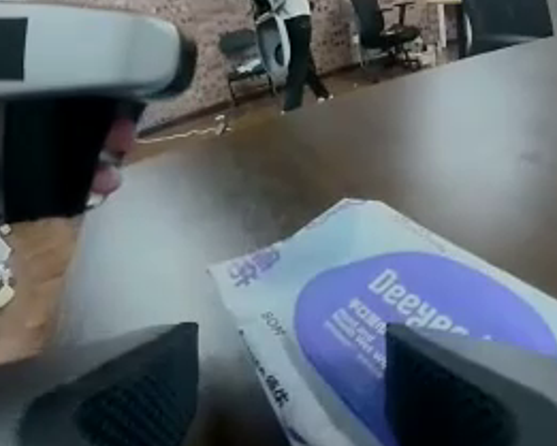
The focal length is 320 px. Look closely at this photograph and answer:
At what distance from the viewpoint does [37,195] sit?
130 millimetres

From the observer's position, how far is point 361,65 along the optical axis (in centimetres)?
345.7

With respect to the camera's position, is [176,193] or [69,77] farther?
[176,193]

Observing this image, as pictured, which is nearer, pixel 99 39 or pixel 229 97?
pixel 99 39

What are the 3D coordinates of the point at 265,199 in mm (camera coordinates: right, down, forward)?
(-11, -20, 275)

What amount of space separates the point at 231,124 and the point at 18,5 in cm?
300.3

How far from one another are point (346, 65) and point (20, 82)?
13.060 feet

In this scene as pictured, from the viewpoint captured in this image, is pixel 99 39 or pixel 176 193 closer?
pixel 99 39

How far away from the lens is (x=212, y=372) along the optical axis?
0.159 meters

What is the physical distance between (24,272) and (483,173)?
2347 millimetres

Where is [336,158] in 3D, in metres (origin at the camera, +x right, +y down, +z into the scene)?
(0.055, -0.060, 0.297)

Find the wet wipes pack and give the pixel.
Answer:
(346, 310)

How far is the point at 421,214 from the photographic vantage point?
208mm

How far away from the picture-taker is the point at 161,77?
0.086 m

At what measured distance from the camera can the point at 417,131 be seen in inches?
11.91

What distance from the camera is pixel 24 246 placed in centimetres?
199.2

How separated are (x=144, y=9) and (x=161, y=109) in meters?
1.058

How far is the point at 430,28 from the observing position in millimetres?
3495
